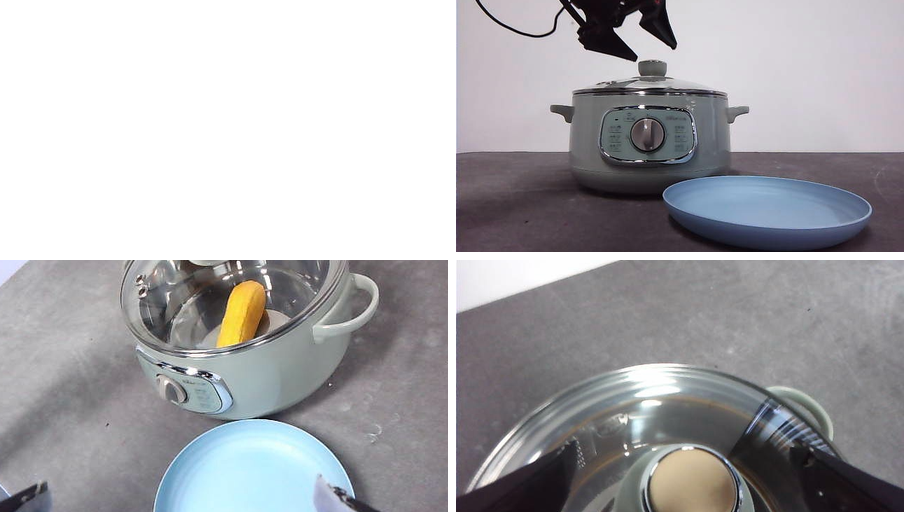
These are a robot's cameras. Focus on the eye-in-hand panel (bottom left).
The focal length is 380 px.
1. Please give the horizontal and the vertical move that line up the jaws with the yellow corn at pixel 241,312. I need it in centimeters. Answer in a sentence.
Shift 6 cm to the right and 3 cm up.
2. How far are the tips of the gripper jaws from the steamer at pixel 248,360? I need it in centimeters. Tell me briefly.
Something like 24 cm.
3. Report the depth value at the yellow corn at pixel 241,312. I need it in centimeters. Tell me briefly.
Roughly 43 cm from the viewpoint.
